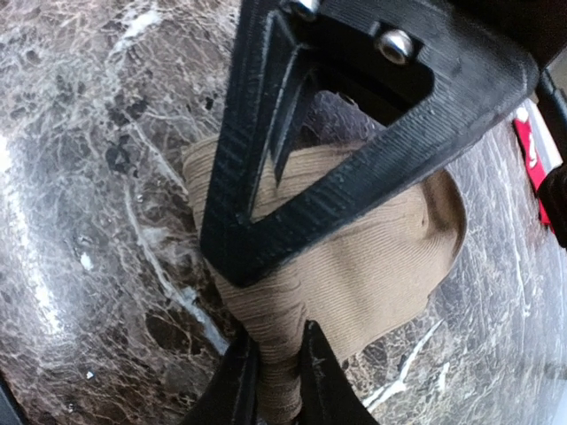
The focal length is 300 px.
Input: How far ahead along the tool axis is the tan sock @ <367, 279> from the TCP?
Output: ~1.2 inches
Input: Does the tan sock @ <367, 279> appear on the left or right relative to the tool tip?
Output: Right
